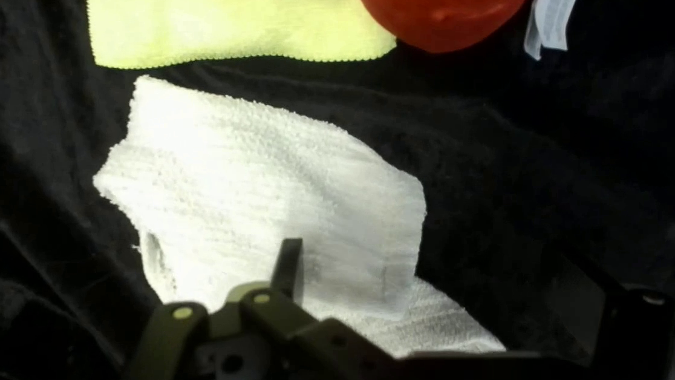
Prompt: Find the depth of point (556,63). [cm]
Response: That's 18.7 centimeters.

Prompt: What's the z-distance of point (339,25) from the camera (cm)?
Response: It's roughly 19.5 centimeters from the lens.

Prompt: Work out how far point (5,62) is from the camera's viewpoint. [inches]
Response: Roughly 9.4 inches.

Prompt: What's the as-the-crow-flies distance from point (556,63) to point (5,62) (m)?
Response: Roughly 0.274 meters in a straight line.

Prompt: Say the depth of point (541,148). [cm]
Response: Depth: 19.3 centimeters.

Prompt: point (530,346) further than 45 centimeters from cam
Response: no

